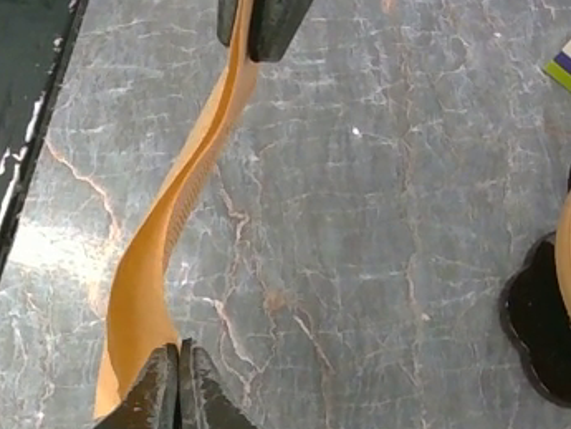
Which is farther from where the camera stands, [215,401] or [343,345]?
[343,345]

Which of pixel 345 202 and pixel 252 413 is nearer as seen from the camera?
pixel 252 413

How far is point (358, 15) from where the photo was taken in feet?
1.399

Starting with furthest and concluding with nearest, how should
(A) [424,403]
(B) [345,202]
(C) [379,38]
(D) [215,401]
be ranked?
(C) [379,38]
(B) [345,202]
(A) [424,403]
(D) [215,401]

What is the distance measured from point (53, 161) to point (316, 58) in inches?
6.13

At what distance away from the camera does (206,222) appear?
1.205 ft

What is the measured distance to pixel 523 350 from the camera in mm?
376

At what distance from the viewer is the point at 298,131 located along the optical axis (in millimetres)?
395

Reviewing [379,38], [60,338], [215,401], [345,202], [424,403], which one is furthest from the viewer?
[379,38]

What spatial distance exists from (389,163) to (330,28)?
8.6cm

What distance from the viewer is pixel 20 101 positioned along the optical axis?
1.215ft

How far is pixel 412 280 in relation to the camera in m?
0.378

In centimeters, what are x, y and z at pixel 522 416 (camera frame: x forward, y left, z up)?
(36.4, -11.6, -10.0)

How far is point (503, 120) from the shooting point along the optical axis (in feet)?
1.377

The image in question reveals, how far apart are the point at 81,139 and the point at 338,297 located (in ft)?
0.513

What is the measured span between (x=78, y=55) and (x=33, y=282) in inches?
5.07

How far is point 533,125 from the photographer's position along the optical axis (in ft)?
1.385

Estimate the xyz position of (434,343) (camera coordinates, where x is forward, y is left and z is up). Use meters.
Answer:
(0.369, -0.073, -0.065)

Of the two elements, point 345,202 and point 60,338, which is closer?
point 60,338

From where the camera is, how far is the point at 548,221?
1.324 ft

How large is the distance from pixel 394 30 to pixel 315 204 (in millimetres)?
117

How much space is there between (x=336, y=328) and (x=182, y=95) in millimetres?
149

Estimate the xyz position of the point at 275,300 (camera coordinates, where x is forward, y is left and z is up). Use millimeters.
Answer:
(361, 6, -44)
